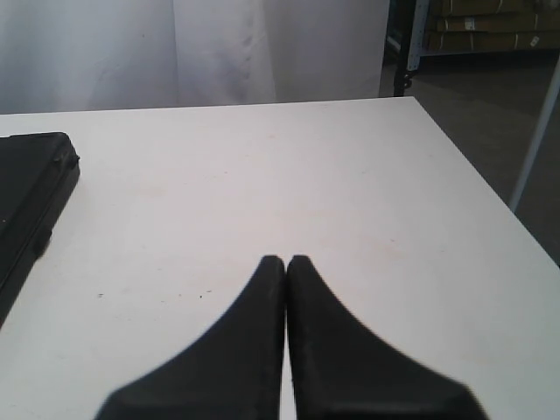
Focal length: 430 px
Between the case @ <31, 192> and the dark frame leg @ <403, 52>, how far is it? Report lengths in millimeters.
about 786 mm
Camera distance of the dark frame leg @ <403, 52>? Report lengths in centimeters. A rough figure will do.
about 93 cm
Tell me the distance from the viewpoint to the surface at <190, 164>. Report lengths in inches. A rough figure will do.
about 21 in
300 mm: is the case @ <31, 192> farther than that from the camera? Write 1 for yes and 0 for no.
1
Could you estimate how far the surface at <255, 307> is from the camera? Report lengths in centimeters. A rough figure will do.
about 9 cm
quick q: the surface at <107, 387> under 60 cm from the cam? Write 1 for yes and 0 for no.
1
